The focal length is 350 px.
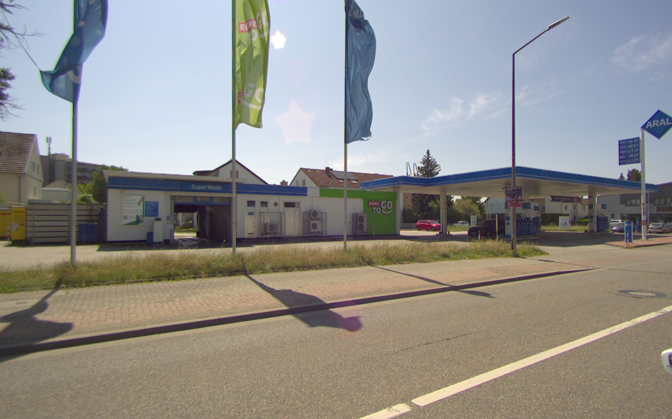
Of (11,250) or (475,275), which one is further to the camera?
(11,250)

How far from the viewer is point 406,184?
32.3m

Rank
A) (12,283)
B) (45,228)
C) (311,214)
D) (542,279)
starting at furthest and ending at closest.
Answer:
(311,214), (45,228), (542,279), (12,283)

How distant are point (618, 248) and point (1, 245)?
106 ft

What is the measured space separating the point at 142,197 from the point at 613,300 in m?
23.2

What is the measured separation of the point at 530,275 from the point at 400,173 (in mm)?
20742

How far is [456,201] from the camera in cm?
7519

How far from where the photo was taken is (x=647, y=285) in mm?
8123

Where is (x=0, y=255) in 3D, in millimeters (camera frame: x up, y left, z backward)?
(-1721, 12908, -13593)

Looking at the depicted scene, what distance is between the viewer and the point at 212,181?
78.6ft

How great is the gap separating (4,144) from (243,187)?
37551 millimetres

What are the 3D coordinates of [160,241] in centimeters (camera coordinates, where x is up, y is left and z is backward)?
(-189, 1082, -2187)

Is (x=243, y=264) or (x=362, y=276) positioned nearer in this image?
(x=362, y=276)

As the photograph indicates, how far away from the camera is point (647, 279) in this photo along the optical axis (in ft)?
28.6

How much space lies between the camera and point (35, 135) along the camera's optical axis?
149 feet

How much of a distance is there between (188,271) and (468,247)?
11.1m

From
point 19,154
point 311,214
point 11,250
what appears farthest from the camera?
point 19,154

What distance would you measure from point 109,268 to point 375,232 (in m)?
24.5

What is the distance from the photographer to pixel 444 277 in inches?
348

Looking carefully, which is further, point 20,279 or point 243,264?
point 243,264

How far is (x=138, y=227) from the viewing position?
21.9 m

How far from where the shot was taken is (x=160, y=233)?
21.7 meters

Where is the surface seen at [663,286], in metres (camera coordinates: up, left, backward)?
(-1.65, -7.24, -7.86)
